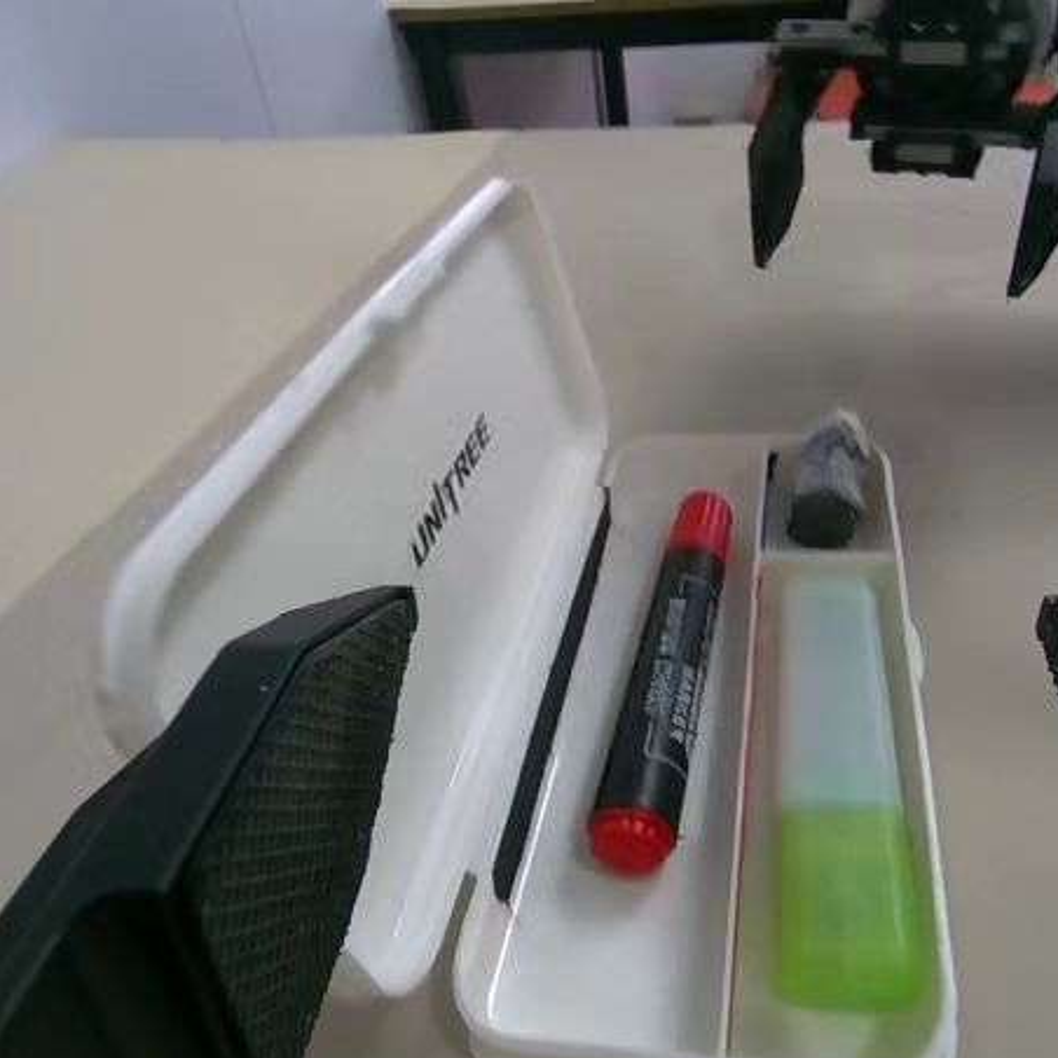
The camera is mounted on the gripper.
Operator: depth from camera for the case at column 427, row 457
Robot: around 170 millimetres
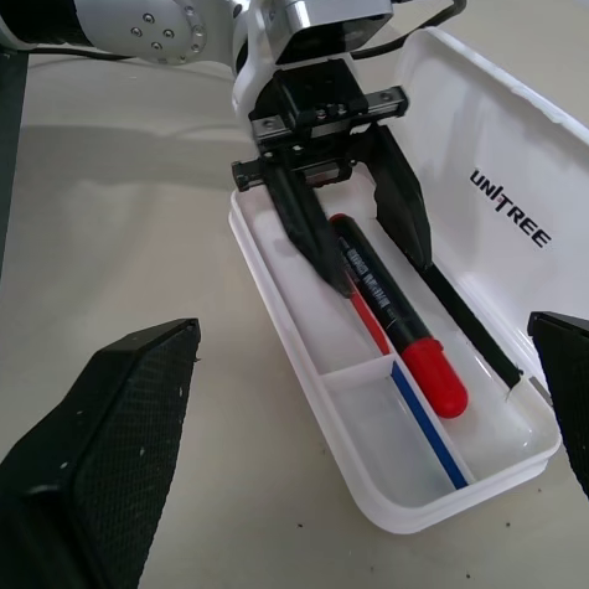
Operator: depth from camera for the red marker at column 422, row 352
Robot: around 208 millimetres
